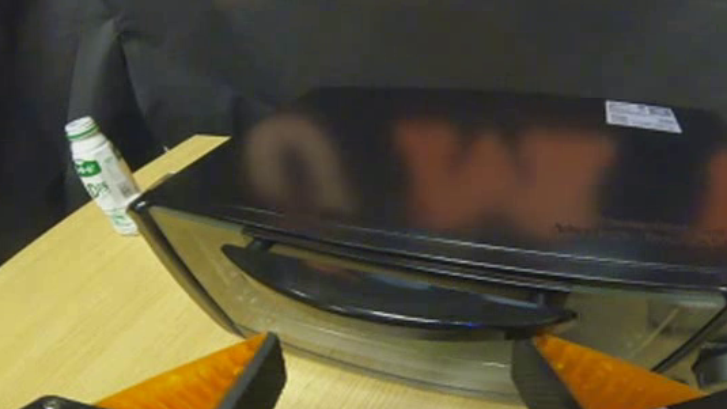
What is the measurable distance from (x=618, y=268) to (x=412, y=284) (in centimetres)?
8.2

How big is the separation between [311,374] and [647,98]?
0.52 m

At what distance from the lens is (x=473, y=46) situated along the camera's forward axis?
20.81 inches

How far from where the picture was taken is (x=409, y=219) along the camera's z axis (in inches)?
7.75

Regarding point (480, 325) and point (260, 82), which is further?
point (260, 82)

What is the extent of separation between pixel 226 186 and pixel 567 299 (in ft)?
0.61

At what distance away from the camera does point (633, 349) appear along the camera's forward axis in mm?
165

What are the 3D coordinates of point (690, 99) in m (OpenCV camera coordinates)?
(0.404, -0.147, 0.429)

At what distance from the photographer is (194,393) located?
103mm

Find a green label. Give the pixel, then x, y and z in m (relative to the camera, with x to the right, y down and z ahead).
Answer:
(102, 174), at (-0.335, -0.041, 0.500)

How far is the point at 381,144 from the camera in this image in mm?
267

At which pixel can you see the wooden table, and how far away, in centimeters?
(59, 324), 41.7 centimeters

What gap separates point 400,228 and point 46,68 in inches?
38.76

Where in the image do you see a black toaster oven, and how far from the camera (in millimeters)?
[493,200], 201 millimeters

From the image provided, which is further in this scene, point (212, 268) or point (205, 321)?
point (205, 321)

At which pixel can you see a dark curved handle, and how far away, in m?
(398,299), 0.167 m

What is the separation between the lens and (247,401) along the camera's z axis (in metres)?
0.11

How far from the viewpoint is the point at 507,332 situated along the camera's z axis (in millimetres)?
151

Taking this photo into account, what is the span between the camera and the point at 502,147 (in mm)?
247

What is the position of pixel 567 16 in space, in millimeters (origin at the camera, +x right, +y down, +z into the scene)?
(238, -255, 443)

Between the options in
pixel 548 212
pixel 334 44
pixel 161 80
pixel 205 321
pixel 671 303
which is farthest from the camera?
pixel 161 80
